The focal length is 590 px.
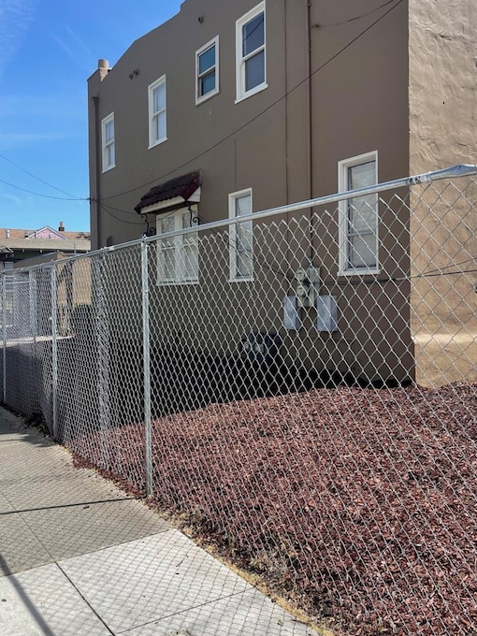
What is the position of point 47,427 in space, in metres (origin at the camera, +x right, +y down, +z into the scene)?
(-2.25, 1.29, 6.98)

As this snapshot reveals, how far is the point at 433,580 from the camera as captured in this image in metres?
3.06

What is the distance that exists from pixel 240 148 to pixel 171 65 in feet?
12.5

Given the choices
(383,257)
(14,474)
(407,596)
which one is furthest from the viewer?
(383,257)

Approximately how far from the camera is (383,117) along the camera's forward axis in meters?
7.55

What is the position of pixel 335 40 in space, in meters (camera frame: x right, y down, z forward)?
(1.38, -3.97, 8.26)

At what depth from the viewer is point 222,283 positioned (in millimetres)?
10705

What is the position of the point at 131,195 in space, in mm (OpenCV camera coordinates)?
(-2694, -3098, 14696)

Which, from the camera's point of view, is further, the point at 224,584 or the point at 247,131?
the point at 247,131

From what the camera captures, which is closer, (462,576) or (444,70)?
(462,576)

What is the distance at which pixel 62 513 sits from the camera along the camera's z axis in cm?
449

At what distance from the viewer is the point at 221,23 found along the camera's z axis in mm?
10971

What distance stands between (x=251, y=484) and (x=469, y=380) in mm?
3820

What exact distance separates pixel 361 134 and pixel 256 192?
2574mm

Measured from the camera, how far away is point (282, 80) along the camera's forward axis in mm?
9294

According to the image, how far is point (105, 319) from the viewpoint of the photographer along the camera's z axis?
5461 millimetres

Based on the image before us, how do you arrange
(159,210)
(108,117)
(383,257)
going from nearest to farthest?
(383,257) → (159,210) → (108,117)

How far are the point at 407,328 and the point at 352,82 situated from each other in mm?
3539

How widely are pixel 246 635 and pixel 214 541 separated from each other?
102cm

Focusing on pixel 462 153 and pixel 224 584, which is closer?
pixel 224 584

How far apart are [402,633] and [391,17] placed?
7144 mm

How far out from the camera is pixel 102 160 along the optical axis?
16716 mm

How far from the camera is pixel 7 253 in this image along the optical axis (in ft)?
95.9
